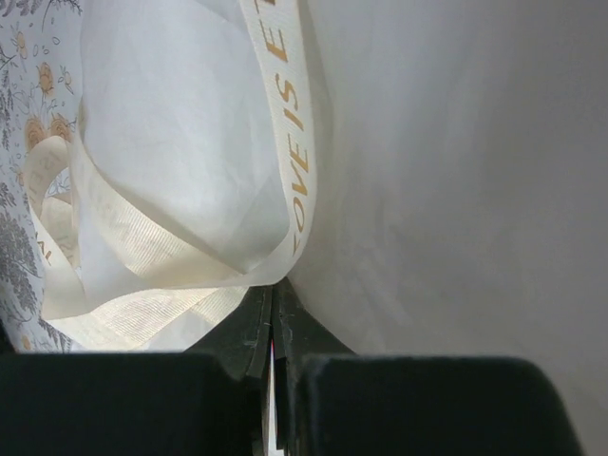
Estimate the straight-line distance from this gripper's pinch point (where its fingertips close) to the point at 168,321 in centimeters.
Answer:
4.7

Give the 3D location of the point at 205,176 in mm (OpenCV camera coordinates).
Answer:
(-35, -18, 142)

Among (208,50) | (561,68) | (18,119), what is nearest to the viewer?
(561,68)

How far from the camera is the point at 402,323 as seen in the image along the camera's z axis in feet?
0.49

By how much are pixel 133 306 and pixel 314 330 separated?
9.7cm

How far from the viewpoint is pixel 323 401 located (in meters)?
0.03

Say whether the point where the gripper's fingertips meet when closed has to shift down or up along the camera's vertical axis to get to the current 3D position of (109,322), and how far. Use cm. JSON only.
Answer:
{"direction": "down", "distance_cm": 2.0}

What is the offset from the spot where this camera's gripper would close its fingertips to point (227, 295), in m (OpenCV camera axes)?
(-0.017, 0.005, 0.001)

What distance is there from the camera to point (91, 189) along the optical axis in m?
0.15

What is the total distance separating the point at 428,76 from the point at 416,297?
0.07m

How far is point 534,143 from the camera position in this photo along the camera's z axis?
116 mm

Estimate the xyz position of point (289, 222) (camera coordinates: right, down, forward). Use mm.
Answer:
(-5, -2, 140)

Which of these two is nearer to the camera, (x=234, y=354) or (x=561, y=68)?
(x=234, y=354)

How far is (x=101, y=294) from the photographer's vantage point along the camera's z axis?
164 mm

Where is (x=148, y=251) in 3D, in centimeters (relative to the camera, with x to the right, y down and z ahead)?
(-5.7, 0.8, 14.5)

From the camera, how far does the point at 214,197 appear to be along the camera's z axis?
14.2cm

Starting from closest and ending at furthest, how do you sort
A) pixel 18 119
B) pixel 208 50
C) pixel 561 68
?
pixel 561 68 → pixel 208 50 → pixel 18 119

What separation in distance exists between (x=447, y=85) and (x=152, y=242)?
0.359 ft

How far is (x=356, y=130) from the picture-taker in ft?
0.46

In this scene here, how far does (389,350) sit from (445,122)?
0.270 feet

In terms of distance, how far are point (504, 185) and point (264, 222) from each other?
0.246 ft

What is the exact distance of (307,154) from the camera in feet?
0.42

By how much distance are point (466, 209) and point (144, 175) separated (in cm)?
10.9

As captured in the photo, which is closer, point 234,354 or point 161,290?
point 234,354

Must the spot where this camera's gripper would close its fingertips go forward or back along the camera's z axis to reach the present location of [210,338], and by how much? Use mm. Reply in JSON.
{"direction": "back", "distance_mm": 63}

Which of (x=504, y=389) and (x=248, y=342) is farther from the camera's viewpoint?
(x=248, y=342)

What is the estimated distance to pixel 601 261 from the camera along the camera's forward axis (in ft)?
0.38
